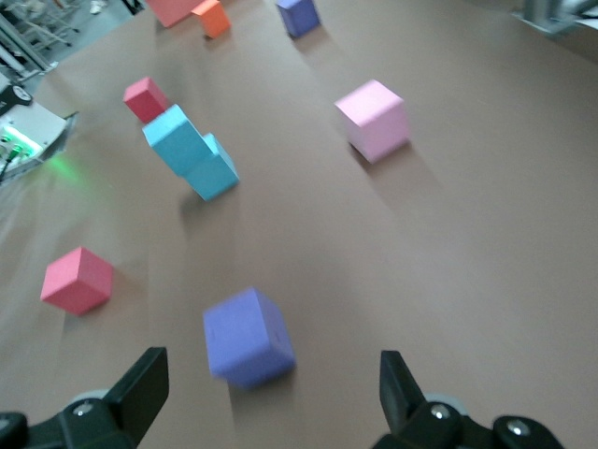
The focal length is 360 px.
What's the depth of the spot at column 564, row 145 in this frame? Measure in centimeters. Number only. 36.9
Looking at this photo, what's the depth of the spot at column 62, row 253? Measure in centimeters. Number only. 62.0
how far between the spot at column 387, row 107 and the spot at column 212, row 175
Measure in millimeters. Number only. 260
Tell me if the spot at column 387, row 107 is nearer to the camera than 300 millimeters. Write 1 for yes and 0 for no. 0
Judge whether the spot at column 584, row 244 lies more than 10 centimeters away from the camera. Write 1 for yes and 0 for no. 1
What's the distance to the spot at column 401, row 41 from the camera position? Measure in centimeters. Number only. 59.1
